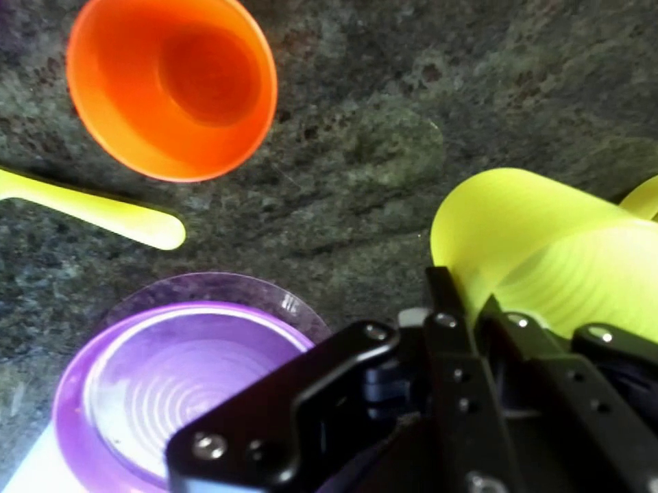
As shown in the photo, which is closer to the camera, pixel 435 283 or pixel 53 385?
pixel 435 283

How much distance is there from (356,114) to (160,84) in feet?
0.345

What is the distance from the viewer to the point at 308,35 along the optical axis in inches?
10.61

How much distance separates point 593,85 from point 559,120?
27 mm

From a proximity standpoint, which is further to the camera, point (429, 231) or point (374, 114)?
point (429, 231)

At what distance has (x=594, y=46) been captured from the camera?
0.277 metres

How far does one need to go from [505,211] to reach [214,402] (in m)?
0.260

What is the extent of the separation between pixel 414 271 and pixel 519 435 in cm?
23.6

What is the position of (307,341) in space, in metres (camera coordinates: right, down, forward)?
(-0.013, 0.061, 0.321)

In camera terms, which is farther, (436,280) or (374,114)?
(374,114)

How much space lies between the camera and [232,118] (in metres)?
0.276

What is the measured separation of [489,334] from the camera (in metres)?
0.131

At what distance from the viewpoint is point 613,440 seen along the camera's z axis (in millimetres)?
75

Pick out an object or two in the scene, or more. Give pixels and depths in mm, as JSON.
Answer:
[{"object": "green knife", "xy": [53, 196], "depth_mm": 290}, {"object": "green cup", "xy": [574, 253], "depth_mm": 180}]

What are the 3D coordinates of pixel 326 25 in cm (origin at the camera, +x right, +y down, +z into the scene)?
(-0.1, -11.7, 26.8)

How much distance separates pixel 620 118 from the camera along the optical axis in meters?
0.292

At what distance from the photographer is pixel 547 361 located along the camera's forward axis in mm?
100

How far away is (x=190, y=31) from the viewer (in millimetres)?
260
